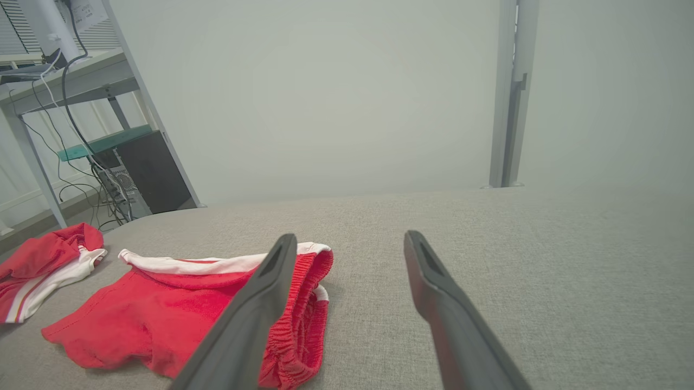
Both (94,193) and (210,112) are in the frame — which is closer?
(210,112)

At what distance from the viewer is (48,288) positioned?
1.212 ft

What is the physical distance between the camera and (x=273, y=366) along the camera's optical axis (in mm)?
183

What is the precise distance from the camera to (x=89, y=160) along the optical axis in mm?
1188

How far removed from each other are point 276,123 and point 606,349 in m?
0.779

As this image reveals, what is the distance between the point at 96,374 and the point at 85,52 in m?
1.193

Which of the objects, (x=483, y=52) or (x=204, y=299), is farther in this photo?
(x=483, y=52)

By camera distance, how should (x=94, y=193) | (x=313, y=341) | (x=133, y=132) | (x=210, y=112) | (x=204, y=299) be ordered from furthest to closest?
(x=94, y=193), (x=133, y=132), (x=210, y=112), (x=204, y=299), (x=313, y=341)

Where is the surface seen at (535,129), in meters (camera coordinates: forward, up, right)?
(0.620, 0.209, 0.450)

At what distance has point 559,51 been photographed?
20.99 inches

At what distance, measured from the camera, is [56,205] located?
1.241 metres

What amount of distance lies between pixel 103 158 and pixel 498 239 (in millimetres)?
1602

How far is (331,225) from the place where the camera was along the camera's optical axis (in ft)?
1.294

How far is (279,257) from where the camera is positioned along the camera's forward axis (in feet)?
0.300

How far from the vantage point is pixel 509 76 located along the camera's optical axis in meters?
0.587

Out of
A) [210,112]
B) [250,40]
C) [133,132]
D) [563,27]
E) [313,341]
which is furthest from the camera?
[133,132]

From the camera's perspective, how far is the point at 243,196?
0.916m

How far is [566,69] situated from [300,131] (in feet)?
2.087

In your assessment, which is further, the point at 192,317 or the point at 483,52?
the point at 483,52

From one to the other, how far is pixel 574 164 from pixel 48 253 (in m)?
1.046

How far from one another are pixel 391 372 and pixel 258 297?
160 mm

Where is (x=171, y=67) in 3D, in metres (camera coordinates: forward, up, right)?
(0.740, 0.424, -0.493)

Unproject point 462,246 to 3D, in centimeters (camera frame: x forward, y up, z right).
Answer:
(29.9, -3.3, 13.1)
